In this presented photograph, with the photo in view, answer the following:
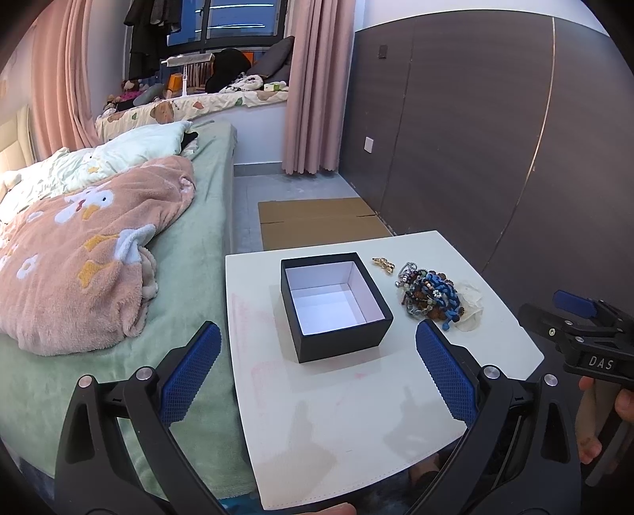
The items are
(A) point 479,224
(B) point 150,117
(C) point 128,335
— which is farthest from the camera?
(B) point 150,117

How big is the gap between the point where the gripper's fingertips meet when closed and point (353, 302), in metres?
0.22

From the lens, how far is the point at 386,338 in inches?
11.68

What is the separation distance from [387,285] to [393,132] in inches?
42.79

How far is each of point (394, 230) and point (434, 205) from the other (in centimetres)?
35.3

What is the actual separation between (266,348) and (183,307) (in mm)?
137

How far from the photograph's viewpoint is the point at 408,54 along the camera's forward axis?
84.8 centimetres

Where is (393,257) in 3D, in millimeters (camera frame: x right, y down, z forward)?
(139, 6, 427)

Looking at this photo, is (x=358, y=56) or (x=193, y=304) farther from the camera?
(x=358, y=56)

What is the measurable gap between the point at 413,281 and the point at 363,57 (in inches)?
64.01

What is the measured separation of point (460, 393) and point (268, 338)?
0.826 feet

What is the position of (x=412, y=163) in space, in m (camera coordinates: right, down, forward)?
(0.459, -0.439, 1.051)

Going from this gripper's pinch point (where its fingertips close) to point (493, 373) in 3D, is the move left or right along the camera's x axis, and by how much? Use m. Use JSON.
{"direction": "right", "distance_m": 0.060}

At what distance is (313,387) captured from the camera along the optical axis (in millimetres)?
239

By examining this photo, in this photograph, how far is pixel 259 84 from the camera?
146.1cm

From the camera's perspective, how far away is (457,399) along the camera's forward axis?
62 millimetres

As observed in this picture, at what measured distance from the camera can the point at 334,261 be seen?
33.2 centimetres

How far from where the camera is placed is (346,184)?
179.3 cm

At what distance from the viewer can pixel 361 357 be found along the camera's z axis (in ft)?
0.90

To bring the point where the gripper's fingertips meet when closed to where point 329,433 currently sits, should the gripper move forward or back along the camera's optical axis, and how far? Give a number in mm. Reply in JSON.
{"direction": "forward", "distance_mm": 67}

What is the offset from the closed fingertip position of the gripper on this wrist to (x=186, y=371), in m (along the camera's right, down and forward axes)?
(-0.047, 0.008, -0.059)

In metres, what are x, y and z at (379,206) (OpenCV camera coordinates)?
(0.370, -0.289, 1.410)

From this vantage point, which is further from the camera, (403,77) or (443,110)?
(403,77)

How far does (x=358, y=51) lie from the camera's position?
125.4 centimetres

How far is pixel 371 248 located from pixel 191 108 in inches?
64.62

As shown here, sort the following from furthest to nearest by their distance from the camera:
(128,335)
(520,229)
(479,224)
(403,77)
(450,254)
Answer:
(403,77) → (479,224) → (520,229) → (450,254) → (128,335)
